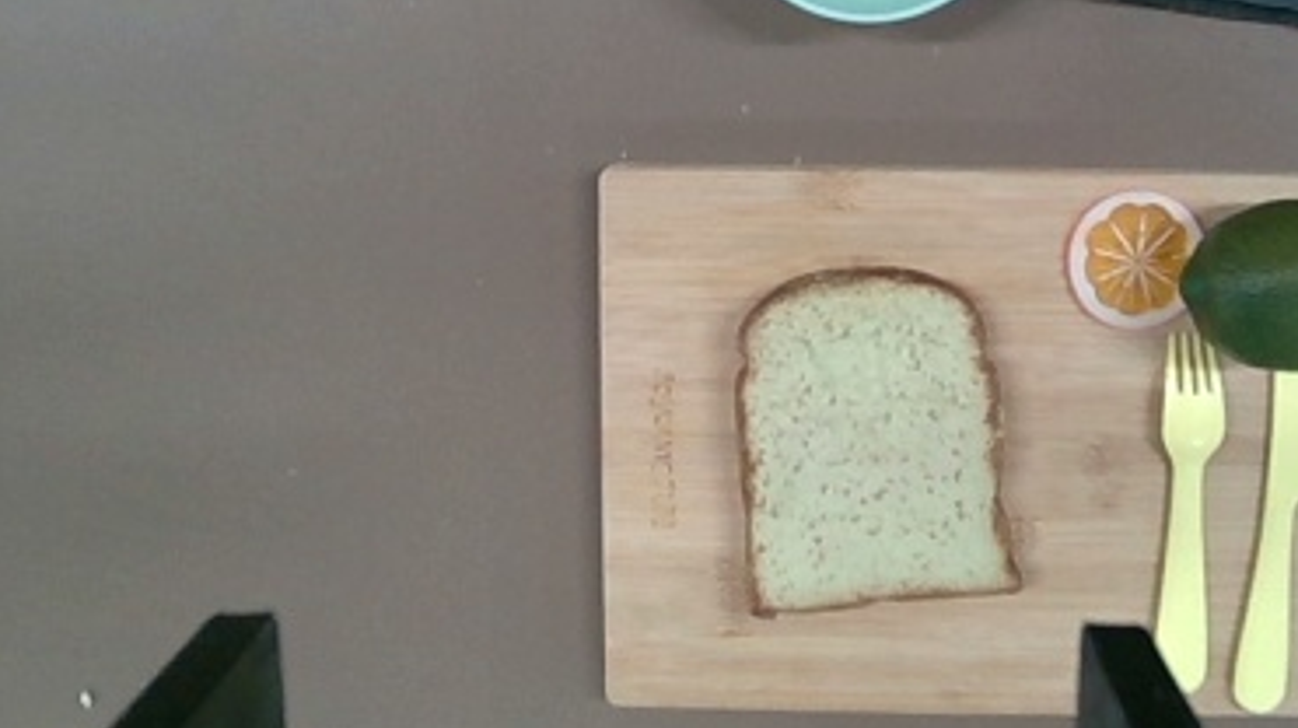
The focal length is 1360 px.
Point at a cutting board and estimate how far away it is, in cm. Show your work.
Location: (697, 243)
Edges: (991, 713), (997, 174)
Size in the image = √((997 − 991)² + (713 − 174)²) = 539 px
Physical size ≈ 23.7 cm
Depth = focal length × physical size / size in the image = 1360 × 23.7 / 539 = 59.8 cm
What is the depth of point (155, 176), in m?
0.583
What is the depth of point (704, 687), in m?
0.592
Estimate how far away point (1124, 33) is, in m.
0.564
